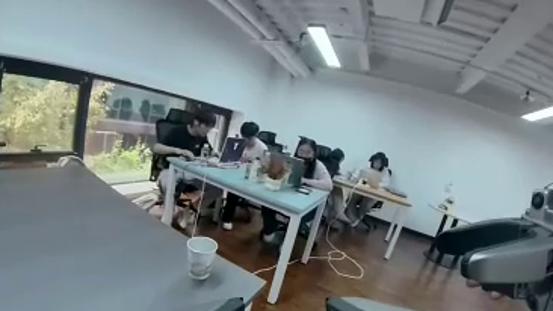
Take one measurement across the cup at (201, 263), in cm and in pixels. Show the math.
True size ~ 11.3 cm
Edge pixels: (201, 236), (201, 280)
Apparent size = 280 - 236 = 44 px
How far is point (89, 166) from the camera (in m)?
2.06
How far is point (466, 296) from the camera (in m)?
2.19
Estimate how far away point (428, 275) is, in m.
2.58
